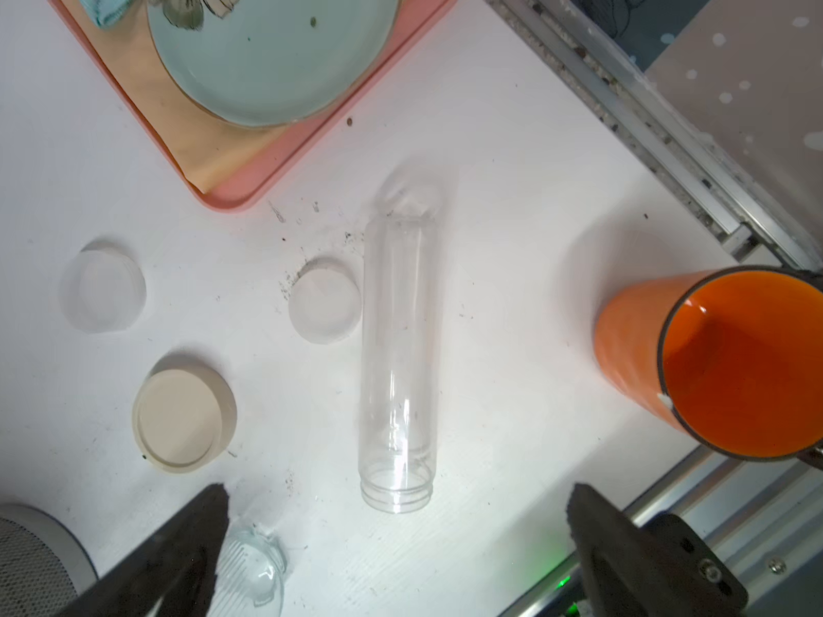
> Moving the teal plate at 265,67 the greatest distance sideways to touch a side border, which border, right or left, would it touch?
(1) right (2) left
1
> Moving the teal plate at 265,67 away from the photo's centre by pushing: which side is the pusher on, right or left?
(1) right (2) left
1
